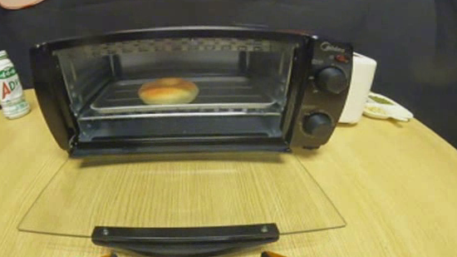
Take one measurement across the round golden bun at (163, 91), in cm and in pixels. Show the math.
Real span ≈ 7.5 cm
Edge pixels: (138, 91), (198, 91)
Span in pixels = 198 - 138 = 60 px
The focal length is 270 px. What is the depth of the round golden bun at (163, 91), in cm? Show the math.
Depth = focal length * real span / span in pixels = 270 * 7.5 / 60 = 33.8 cm
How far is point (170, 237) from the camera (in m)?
0.191
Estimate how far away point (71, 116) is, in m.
0.309
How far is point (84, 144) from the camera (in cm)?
32.9
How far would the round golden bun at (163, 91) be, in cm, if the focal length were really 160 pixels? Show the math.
Depth = focal length * real span / span in pixels = 160 * 7.5 / 60 = 20.0 cm
